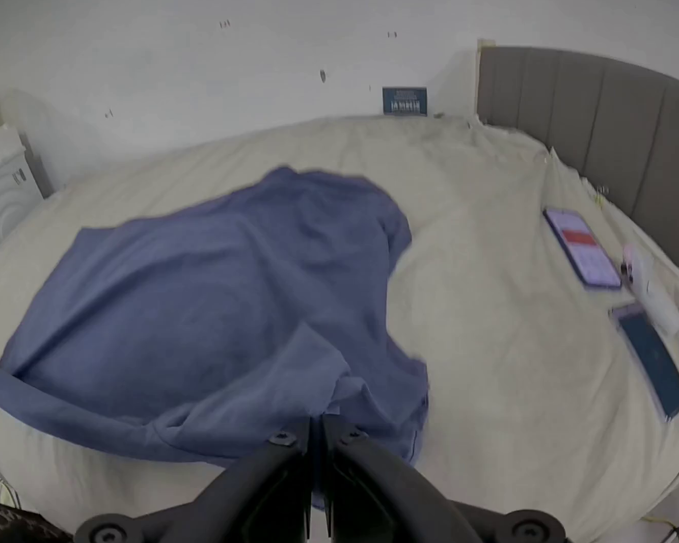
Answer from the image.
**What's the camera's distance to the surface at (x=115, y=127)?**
956 mm

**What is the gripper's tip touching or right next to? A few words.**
The blue garment

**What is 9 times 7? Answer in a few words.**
It is 63

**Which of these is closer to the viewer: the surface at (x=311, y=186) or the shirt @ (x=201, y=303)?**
the shirt @ (x=201, y=303)

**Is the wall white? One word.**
Yes

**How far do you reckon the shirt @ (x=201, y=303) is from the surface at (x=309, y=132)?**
699 mm

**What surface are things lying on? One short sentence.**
They are lying on a bed with a pale, wrinkled sheet.

